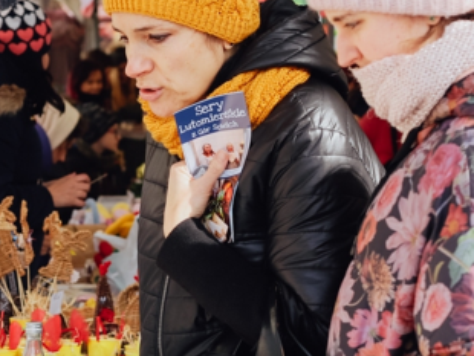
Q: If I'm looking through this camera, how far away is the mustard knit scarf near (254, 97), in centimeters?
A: Somewhere near 225.8 cm.
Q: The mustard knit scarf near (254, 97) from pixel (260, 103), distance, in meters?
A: ~0.014 m
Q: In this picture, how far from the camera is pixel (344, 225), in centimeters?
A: Its depth is about 215.0 cm.
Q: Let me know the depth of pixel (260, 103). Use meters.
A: About 2.254 m from the camera.
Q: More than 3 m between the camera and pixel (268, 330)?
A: No
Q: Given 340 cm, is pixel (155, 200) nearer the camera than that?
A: Yes
